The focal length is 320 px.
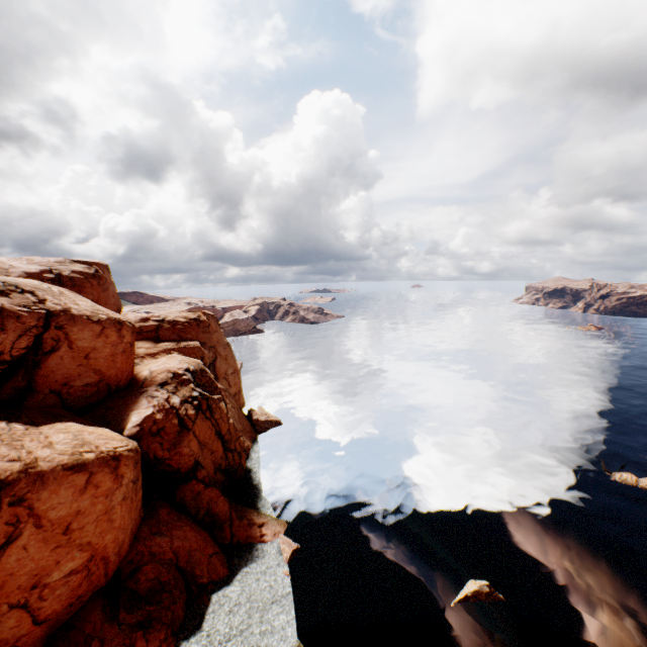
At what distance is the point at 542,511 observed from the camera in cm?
3506

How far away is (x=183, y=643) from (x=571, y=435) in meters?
55.7

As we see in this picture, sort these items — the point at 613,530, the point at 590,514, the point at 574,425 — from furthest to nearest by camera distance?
the point at 574,425, the point at 590,514, the point at 613,530

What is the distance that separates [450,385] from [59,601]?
68138 millimetres

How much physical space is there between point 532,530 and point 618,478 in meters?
16.8

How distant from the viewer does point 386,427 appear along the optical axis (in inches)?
2133

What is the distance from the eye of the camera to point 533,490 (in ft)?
125

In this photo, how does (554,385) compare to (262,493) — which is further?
(554,385)

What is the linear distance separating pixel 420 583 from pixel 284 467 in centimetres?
2149

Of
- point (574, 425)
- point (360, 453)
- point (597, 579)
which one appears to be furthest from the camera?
point (574, 425)

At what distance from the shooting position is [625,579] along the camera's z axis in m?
27.3

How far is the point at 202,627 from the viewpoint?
22828 mm

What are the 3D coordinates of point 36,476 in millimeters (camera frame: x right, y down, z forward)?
(-17788, 9506, 20078)

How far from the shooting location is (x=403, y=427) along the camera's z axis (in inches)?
2127

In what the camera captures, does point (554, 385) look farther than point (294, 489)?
Yes

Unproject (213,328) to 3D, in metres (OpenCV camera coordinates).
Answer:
(-20.48, 0.85, 60.41)

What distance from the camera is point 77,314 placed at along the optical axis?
31312mm

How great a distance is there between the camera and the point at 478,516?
3459 centimetres

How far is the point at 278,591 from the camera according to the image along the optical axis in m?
26.8

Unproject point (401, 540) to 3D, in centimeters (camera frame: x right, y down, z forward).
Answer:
(772, 2138, 3189)

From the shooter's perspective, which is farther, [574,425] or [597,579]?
[574,425]

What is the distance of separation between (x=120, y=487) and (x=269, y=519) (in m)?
16.0

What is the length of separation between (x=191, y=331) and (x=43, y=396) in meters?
25.7
